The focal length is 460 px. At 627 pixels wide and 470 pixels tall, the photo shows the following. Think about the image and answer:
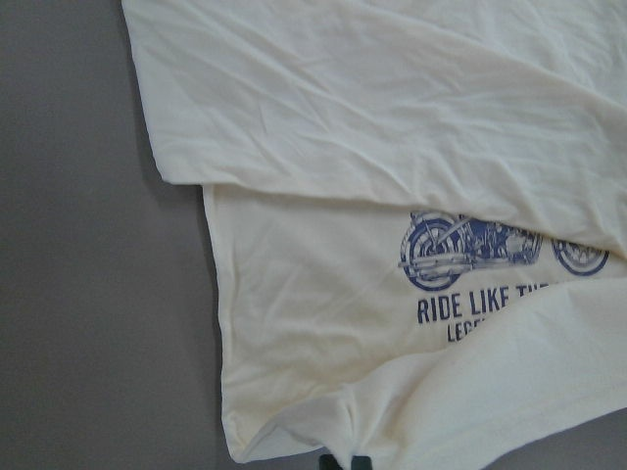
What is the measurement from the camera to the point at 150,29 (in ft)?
0.922

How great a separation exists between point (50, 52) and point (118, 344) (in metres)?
0.179

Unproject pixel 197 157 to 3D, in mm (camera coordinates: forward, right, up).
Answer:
(285, -73, 50)

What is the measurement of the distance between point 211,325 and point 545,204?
27.1cm

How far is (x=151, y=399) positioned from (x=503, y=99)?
0.329 metres

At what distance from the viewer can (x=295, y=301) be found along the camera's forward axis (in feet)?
1.000

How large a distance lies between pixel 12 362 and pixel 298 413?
185 mm

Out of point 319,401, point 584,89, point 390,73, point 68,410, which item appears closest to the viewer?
point 319,401

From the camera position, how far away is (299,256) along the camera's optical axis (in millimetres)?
303

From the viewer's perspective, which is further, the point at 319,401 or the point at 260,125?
the point at 260,125

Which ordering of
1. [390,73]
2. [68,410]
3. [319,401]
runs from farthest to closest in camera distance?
[390,73] > [68,410] > [319,401]

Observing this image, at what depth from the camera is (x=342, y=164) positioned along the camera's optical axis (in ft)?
1.026

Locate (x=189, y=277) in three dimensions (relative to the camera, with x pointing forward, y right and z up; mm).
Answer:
(285, -78, -25)

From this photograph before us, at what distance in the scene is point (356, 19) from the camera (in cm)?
31.6

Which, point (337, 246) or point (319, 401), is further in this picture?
point (337, 246)

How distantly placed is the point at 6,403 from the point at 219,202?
169 millimetres

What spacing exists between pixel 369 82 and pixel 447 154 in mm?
78

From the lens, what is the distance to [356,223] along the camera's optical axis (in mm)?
317

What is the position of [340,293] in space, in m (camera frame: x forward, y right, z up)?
(0.313, 0.018, -0.038)

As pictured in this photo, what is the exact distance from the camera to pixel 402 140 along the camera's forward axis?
1.073 ft

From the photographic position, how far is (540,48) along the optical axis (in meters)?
0.355

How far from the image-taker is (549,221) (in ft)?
1.184

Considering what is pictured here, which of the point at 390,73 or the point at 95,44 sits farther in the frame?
the point at 390,73
